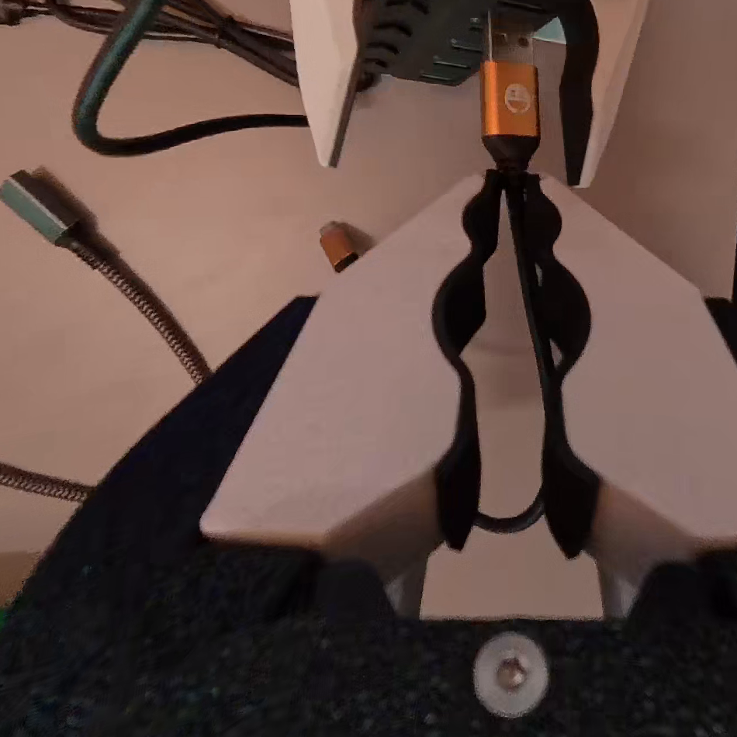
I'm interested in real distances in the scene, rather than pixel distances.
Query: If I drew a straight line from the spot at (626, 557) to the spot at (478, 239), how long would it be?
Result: 6.3 cm
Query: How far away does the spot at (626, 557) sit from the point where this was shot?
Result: 7.1 cm
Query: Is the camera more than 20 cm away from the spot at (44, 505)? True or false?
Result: True
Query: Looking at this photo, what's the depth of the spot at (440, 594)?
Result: 35.8 cm
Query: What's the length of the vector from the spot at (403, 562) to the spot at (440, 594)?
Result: 29.8 cm
